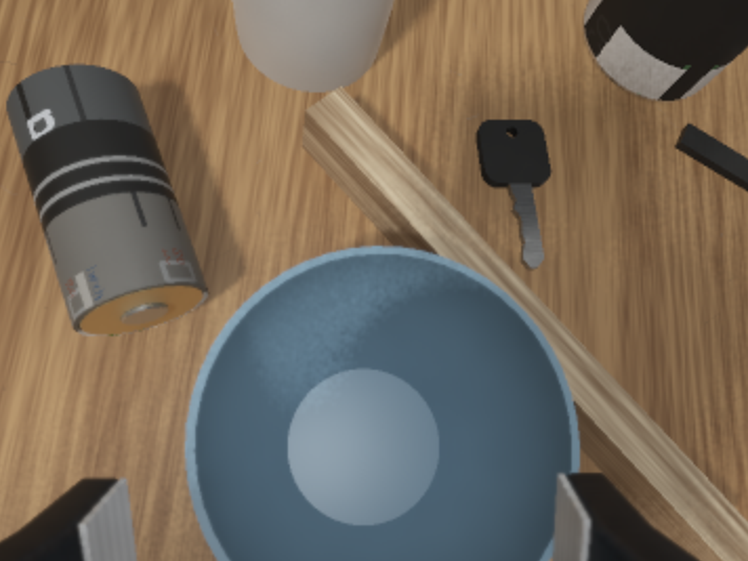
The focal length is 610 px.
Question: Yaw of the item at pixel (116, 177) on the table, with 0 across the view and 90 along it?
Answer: 68°

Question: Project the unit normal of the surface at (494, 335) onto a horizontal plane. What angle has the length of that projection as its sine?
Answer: 75°

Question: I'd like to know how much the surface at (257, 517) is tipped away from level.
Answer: 59°

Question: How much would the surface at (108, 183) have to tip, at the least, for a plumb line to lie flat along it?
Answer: 80°

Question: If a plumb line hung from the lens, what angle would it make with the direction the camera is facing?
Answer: 21°

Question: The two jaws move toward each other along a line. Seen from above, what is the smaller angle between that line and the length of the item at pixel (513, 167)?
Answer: 85°

